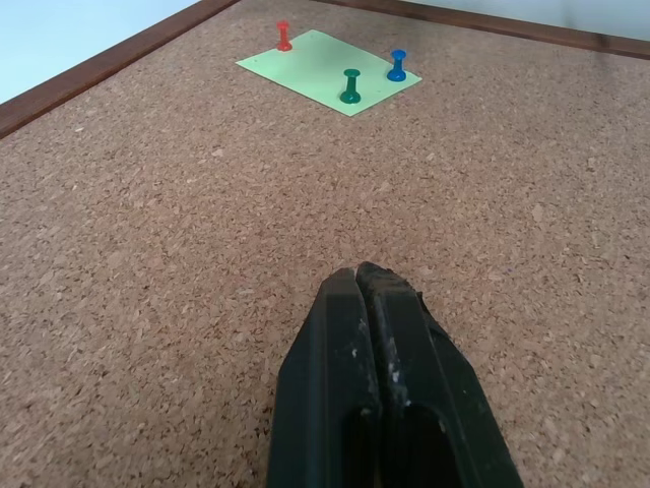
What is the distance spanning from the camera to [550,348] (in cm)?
9.7

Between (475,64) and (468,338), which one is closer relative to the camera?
(468,338)

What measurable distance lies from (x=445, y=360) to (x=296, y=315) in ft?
0.146

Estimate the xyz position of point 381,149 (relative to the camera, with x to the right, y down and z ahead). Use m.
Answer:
(0.021, -0.036, 0.147)

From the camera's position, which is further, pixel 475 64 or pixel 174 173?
pixel 475 64

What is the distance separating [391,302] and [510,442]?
41 millimetres

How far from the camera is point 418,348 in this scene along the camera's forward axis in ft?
0.210

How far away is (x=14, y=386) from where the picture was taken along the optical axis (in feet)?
0.290

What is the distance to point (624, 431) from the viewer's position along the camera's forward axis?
8.5cm

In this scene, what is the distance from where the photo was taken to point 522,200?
0.131 m

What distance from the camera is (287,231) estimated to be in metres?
0.120

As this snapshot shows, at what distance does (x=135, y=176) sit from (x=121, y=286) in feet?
0.152

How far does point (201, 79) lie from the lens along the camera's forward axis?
178mm

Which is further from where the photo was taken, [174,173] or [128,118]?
[128,118]

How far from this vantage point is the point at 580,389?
0.090 metres

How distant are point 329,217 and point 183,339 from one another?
55 millimetres

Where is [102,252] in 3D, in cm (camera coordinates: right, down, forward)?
(-6.4, 0.1, 11.3)

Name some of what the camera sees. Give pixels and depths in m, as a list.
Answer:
- blue pin [396,66]: 0.178 m
- green pin [350,85]: 0.166 m
- red pin [282,35]: 0.199 m
